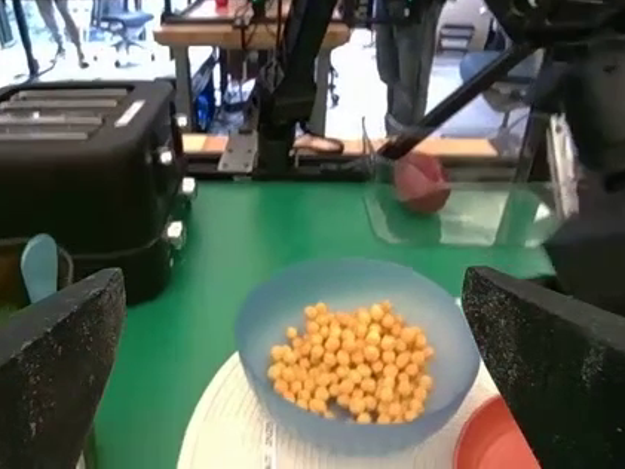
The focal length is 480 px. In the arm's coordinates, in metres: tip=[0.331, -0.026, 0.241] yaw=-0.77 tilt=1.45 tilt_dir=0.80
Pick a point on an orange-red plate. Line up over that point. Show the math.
Orange-red plate: pixel (492, 444)
Spot straight below the gripper: below the image
Error right in the image ≈ 0.150 m
Error up in the image ≈ 0.125 m
Image right, in the arm's axes = (cos(yaw), sin(yaw)) = (cos(-0.77), sin(-0.77)) = (0.718, -0.696)
Image up, in the arm's axes = (-sin(yaw), cos(yaw)) = (0.696, 0.718)
Move = error right × image right + error up × image up = 0.150 × (0.718, -0.696) + 0.125 × (0.696, 0.718) = (0.195, -0.015) m
Goal = tip + move = (0.331, -0.026) + (0.195, -0.015) = (0.526, -0.041) m
Distance to move = √(0.195² + (-0.015)²) = 0.196 m
Lined up before the move (within 0.02 m)? 0.196 ≥ 0.02, so no
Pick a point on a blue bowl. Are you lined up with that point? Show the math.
Blue bowl: pixel (351, 284)
Spot straight below the gripper: below the image
Error right in the image ≈ 0.077 m
Error up in the image ≈ 0.263 m
Image right, in the arm's axes = (cos(yaw), sin(yaw)) = (cos(-0.77), sin(-0.77)) = (0.718, -0.696)
Image up, in the arm's axes = (-sin(yaw), cos(yaw)) = (0.696, 0.718)
Move = error right × image right + error up × image up = 0.077 × (0.718, -0.696) + 0.263 × (0.696, 0.718) = (0.238, 0.135) m
Goal = tip + move = (0.331, -0.026) + (0.238, 0.135) = (0.569, 0.109) m
Distance to move = √(0.238² + 0.135²) = 0.274 m
Lined up (within 0.02 m)? 0.274 ≥ 0.02, so no
